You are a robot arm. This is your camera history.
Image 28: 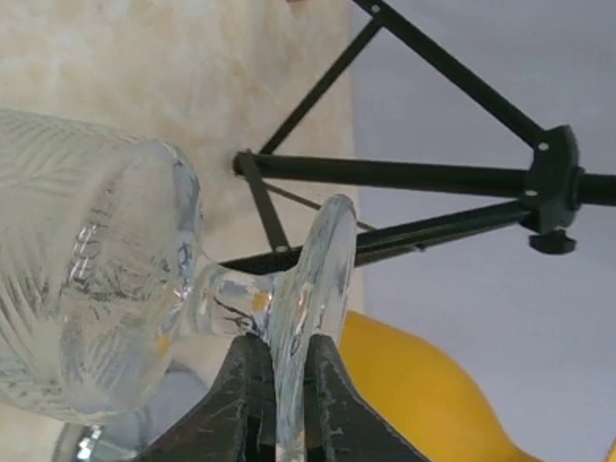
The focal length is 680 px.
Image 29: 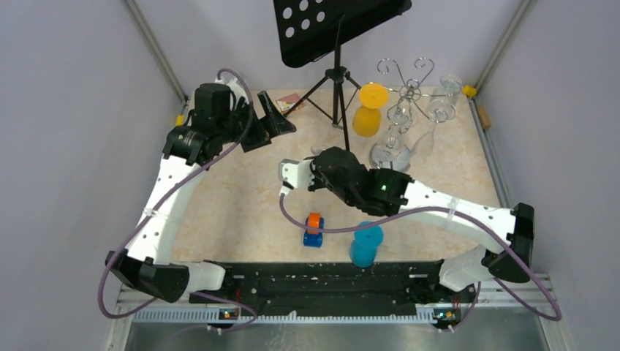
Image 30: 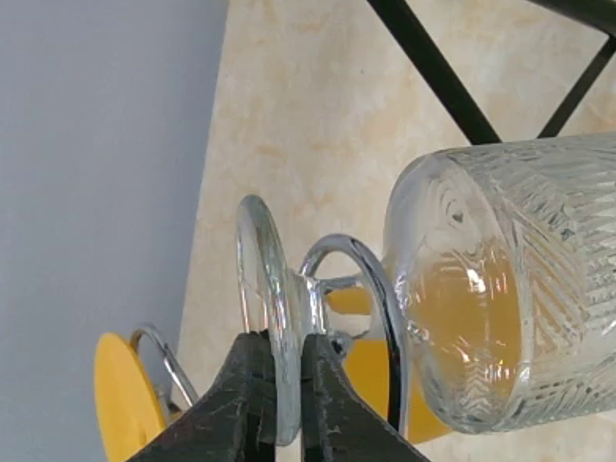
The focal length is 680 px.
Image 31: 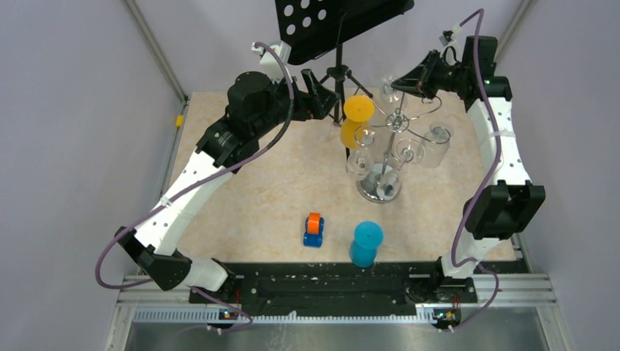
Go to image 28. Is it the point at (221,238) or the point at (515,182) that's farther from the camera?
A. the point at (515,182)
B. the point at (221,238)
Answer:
B. the point at (221,238)
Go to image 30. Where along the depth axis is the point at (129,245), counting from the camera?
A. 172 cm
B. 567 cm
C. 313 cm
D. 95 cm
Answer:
D. 95 cm
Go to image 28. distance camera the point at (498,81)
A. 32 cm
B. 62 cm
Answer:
B. 62 cm
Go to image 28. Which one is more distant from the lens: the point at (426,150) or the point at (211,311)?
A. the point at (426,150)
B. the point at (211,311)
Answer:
A. the point at (426,150)
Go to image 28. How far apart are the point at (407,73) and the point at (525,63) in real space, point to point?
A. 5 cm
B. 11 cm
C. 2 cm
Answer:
B. 11 cm
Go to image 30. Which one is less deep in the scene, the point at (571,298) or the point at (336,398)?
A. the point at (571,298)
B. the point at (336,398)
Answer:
B. the point at (336,398)
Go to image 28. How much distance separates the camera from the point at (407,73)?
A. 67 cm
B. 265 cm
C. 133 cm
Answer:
A. 67 cm
